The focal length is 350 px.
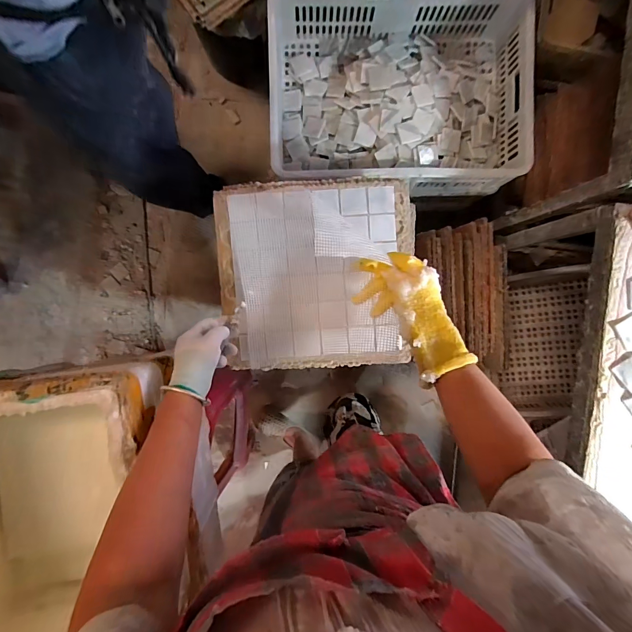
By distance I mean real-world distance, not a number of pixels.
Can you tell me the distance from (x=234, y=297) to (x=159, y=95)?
1.140 feet

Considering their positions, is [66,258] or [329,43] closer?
[329,43]

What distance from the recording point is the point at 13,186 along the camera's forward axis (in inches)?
46.55

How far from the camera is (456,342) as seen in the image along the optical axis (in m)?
0.466

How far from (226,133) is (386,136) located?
0.655 m

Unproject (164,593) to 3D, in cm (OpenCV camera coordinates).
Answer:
(-13.6, 25.0, 31.7)

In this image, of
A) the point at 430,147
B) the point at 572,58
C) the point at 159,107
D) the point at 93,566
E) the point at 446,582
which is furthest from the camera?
the point at 572,58

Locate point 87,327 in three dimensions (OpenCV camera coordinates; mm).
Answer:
(-792, 39, 1219)

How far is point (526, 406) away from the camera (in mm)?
1124

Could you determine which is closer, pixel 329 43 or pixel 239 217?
pixel 239 217

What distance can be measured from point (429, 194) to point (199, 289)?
801 mm

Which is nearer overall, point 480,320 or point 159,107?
point 159,107

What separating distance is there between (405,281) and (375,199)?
22.4cm

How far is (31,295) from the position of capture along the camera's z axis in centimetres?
117.9

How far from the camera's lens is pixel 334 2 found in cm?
85.4

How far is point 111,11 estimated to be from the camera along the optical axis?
15.88 inches

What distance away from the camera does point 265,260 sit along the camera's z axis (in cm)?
65.4

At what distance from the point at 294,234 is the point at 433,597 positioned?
552mm

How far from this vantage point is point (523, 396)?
113.7 centimetres

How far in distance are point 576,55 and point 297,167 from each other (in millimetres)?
930

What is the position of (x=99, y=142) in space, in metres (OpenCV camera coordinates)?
(-0.349, -0.280, 0.568)

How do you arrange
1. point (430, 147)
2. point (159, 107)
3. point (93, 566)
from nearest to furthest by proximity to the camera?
point (93, 566), point (159, 107), point (430, 147)

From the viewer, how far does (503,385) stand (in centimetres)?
117.2
